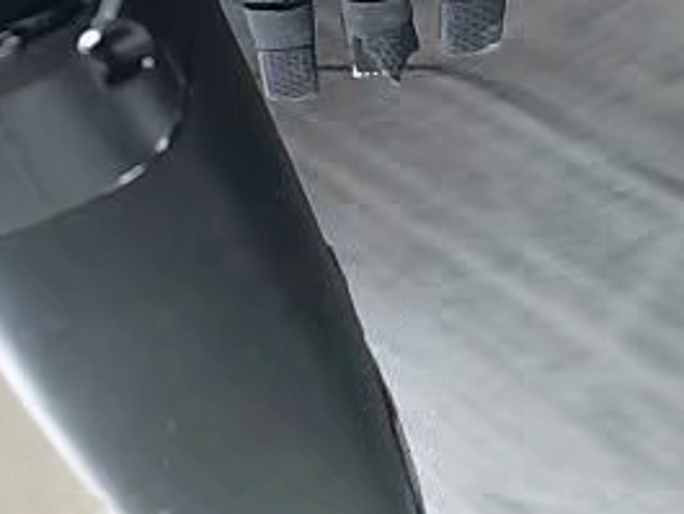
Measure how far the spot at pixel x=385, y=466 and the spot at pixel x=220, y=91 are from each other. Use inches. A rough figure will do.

2 in

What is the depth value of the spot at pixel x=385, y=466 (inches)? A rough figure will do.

4 in

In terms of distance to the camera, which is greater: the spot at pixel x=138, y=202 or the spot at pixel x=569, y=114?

the spot at pixel x=569, y=114

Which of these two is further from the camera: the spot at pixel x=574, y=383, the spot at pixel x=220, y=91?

the spot at pixel x=574, y=383

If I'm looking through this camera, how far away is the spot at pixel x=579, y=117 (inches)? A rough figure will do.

24 in

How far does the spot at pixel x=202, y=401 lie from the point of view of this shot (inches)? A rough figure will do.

3 in

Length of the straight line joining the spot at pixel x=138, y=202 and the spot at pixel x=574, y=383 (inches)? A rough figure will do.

26 in

